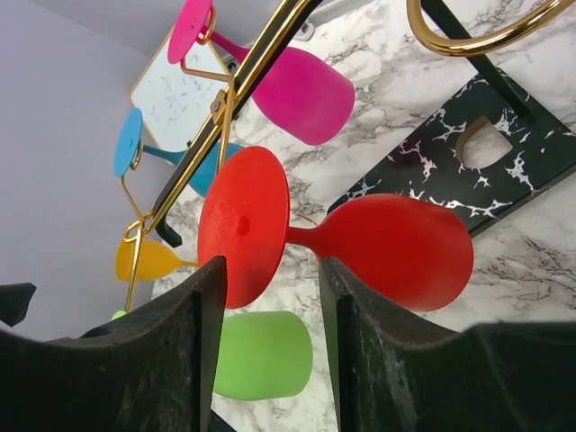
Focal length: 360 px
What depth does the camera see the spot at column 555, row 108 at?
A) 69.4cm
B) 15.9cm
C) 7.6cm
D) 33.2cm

D) 33.2cm

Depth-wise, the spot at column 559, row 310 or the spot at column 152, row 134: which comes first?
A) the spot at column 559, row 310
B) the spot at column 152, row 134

A) the spot at column 559, row 310

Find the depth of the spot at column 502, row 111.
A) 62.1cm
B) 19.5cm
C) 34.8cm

C) 34.8cm

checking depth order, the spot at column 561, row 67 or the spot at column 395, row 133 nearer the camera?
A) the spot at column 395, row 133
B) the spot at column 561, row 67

B) the spot at column 561, row 67

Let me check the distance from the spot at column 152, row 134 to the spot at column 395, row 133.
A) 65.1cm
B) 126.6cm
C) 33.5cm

A) 65.1cm

